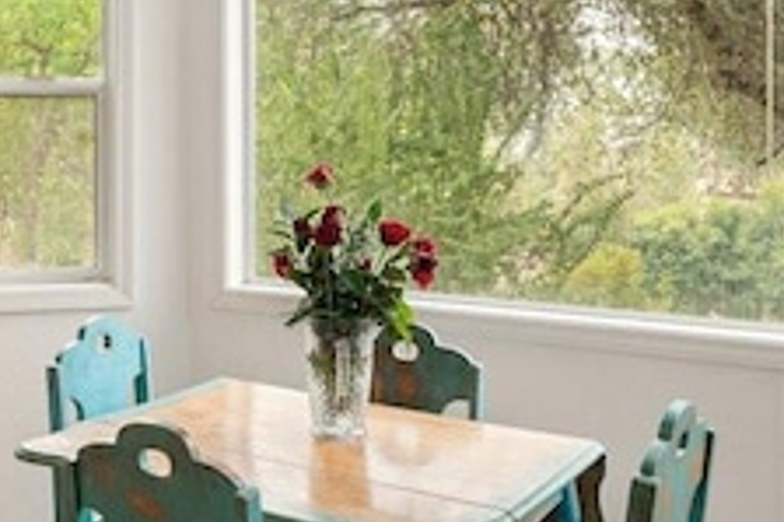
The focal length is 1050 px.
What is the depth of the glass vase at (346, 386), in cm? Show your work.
Edge pixels: (343, 319), (337, 440)
Physical span ≈ 26.0 cm
Apparent span = √((343 − 337)² + (440 − 319)²) = 121 px
Depth = focal length × physical span ÷ apparent span = 1050 × 26.0 ÷ 121 = 225.6 cm
